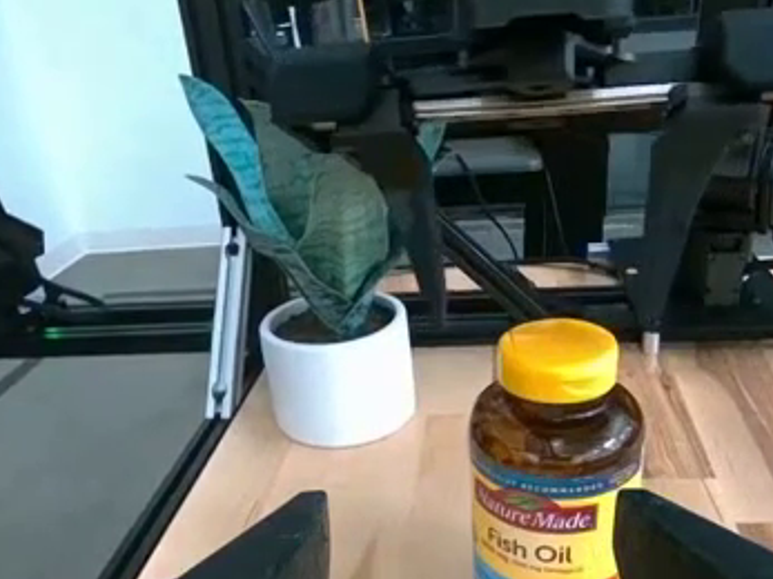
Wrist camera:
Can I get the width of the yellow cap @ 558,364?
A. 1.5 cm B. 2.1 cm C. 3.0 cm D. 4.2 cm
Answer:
D
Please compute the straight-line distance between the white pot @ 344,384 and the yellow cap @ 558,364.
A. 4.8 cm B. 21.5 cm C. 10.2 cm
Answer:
B
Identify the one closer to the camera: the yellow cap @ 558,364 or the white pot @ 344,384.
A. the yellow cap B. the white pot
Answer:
A
